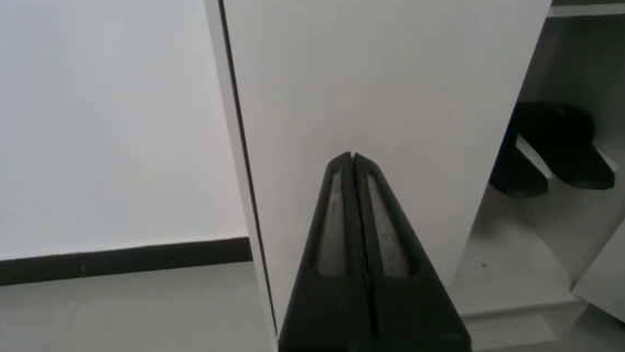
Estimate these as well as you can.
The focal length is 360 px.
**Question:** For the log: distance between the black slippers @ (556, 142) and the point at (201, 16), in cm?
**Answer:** 49.1 centimetres.

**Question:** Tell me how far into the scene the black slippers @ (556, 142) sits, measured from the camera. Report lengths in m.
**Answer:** 0.464 metres.

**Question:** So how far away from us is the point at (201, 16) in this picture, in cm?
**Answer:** 46.0 centimetres.

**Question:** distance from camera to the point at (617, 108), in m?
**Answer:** 0.438 metres.

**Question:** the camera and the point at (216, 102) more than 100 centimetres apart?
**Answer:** No.

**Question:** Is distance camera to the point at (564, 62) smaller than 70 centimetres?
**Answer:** Yes.

